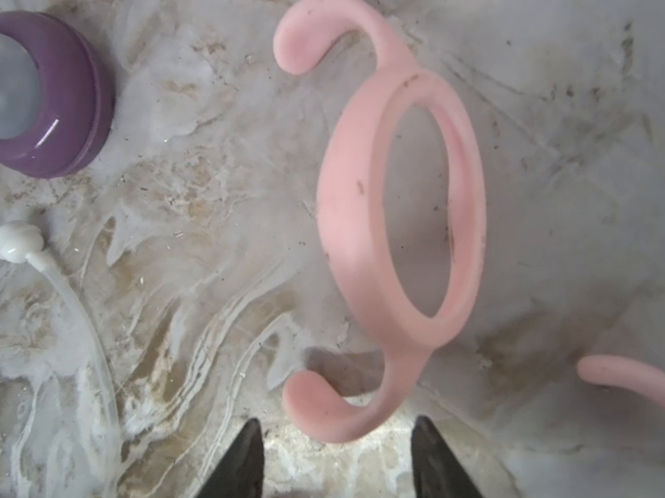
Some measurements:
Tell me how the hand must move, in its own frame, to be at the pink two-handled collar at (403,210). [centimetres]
The gripper should go 2.3 centimetres right, 3.9 centimetres up and 5.8 centimetres forward.
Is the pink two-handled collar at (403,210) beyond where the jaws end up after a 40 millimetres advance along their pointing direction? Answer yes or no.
yes
